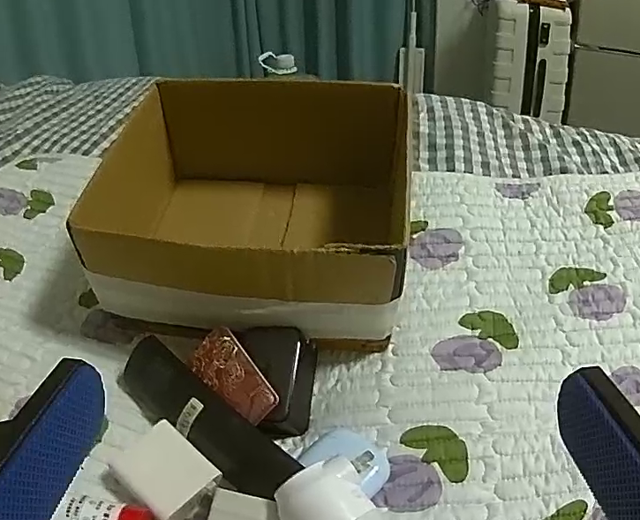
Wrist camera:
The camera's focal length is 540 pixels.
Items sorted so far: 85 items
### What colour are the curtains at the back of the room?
Teal green

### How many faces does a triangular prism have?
Five faces

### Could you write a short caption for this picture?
An open box sits on a quilted bedspread behind a small pile of assorted items.

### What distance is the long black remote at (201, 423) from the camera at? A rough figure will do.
31 cm

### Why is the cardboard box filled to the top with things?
The cardboard box is actually empty.

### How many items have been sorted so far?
85 items

